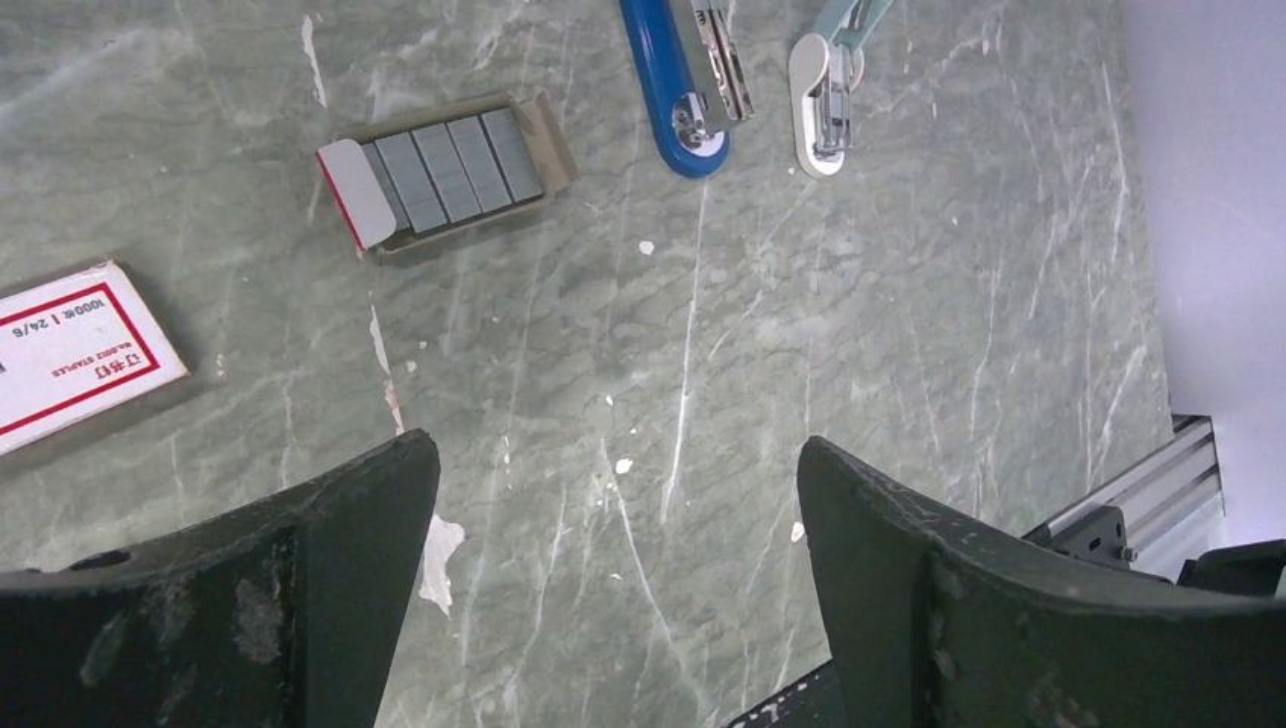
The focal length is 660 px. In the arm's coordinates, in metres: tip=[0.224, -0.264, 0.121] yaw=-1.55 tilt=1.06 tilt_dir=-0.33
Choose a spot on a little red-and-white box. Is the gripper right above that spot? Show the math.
Little red-and-white box: pixel (87, 352)
Spot straight below the gripper: (467, 432)
Error right in the image ≈ -0.111 m
Error up in the image ≈ 0.022 m
Image right, in the arm's axes = (cos(yaw), sin(yaw)) = (cos(-1.55), sin(-1.55)) = (0.021, -1.000)
Image up, in the arm's axes = (-sin(yaw), cos(yaw)) = (1.000, 0.021)
Move = error right * image right + error up * image up = -0.111 * (0.021, -1.000) + 0.022 * (1.000, 0.021) = (0.020, 0.111) m
New position = tip + move = (0.224, -0.264) + (0.020, 0.111) = (0.244, -0.153) m
Distance to move = sqrt(0.020^2 + 0.111^2) = 0.113 m
Lined up (within 0.02 m)? 0.113 >= 0.02, so no
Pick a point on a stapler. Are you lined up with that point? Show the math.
Stapler: pixel (681, 41)
Spot straight below the gripper: (467, 432)
Error right in the image ≈ 0.078 m
Error up in the image ≈ 0.165 m
Image right, in the arm's axes = (cos(yaw), sin(yaw)) = (cos(-1.55), sin(-1.55)) = (0.021, -1.000)
Image up, in the arm's axes = (-sin(yaw), cos(yaw)) = (1.000, 0.021)
Move = error right * image right + error up * image up = 0.078 * (0.021, -1.000) + 0.165 * (1.000, 0.021) = (0.167, -0.075) m
New position = tip + move = (0.224, -0.264) + (0.167, -0.075) = (0.391, -0.339) m
Distance to move = sqrt(0.167^2 + (-0.075)^2) = 0.183 m
Lined up (within 0.02 m)? 0.183 >= 0.02, so no
